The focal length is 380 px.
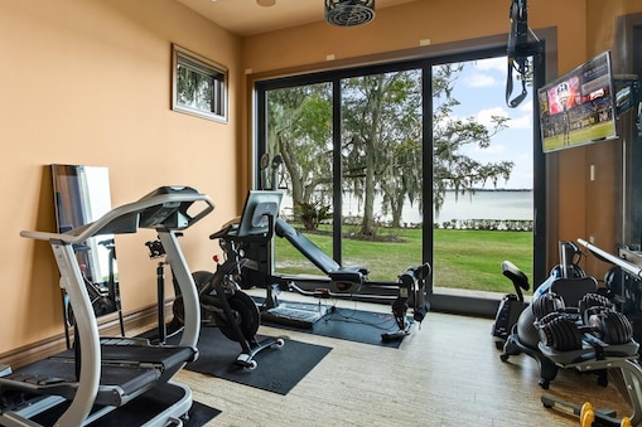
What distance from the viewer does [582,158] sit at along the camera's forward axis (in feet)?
13.4

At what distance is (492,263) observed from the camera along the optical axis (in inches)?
188

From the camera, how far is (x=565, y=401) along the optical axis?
2.76 m

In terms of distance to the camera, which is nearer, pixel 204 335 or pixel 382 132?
pixel 204 335

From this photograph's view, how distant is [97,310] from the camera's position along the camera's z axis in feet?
11.0

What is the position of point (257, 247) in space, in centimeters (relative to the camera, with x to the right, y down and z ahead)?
(-73, 39, 439)

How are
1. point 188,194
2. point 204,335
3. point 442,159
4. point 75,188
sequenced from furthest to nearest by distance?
point 442,159, point 204,335, point 75,188, point 188,194

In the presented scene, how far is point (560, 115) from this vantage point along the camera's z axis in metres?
3.61

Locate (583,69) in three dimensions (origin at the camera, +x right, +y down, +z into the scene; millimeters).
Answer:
(2082, -1154, 3186)

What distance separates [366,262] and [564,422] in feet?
9.63

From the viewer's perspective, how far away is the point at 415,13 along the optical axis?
4.61 m

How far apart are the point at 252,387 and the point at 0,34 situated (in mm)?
3253

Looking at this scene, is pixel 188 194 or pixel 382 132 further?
pixel 382 132

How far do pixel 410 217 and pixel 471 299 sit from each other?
1.15 meters

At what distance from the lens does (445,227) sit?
4.79 m

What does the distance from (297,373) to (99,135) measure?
2804mm

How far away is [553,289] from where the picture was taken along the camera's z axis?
3174mm

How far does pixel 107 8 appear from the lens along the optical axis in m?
3.54

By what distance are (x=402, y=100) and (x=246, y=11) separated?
230cm

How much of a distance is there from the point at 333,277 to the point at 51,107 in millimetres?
3045

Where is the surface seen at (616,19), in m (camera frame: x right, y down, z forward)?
(2.56, -1.70, 3.48)

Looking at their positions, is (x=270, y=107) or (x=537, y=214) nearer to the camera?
(x=537, y=214)

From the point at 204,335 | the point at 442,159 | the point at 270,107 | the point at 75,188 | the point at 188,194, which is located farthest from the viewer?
the point at 270,107
